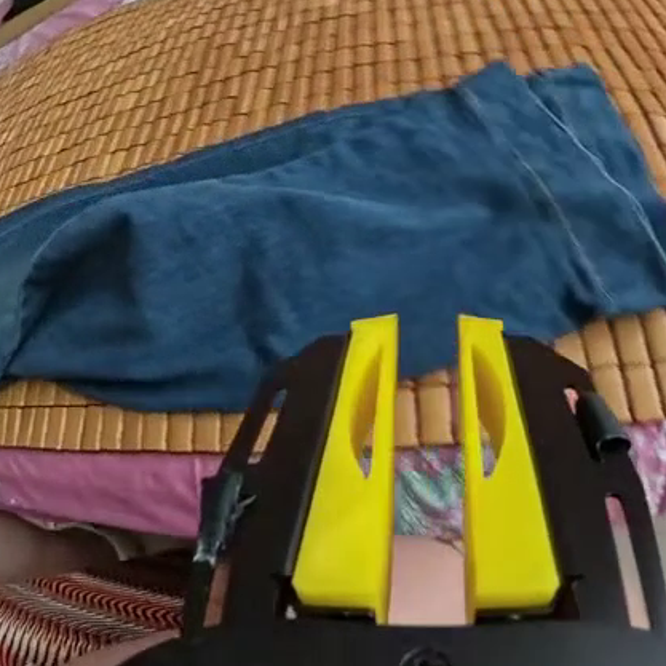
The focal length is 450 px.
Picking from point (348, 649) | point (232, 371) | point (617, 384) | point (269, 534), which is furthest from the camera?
point (232, 371)

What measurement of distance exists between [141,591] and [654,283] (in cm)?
62.1

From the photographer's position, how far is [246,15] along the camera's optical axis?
0.567 m

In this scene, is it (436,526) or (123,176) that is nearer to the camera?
(436,526)

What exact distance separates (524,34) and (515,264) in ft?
1.043

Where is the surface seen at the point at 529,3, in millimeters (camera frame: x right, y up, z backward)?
(225, 412, -428)

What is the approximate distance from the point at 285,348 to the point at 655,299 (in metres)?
0.272

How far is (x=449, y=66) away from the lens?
0.414 meters

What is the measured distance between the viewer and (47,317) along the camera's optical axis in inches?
15.17

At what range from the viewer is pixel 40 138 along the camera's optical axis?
60.2 centimetres

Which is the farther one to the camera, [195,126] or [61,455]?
[195,126]

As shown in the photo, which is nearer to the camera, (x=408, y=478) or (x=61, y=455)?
(x=408, y=478)

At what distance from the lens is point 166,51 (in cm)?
58.9

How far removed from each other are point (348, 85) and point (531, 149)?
0.707ft

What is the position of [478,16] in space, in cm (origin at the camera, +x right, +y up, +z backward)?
(15.9, 38.3, -43.9)

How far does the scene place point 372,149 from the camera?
38.1 cm

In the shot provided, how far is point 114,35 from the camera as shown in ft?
2.251

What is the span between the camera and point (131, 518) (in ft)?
1.151

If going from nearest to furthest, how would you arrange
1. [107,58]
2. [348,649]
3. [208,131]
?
[348,649] < [208,131] < [107,58]

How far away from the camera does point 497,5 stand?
44.0 centimetres

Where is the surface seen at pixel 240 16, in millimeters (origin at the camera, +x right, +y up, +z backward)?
(-159, 462, -571)

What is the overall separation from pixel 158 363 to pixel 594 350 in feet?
1.073

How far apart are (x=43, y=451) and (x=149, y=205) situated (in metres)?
0.246
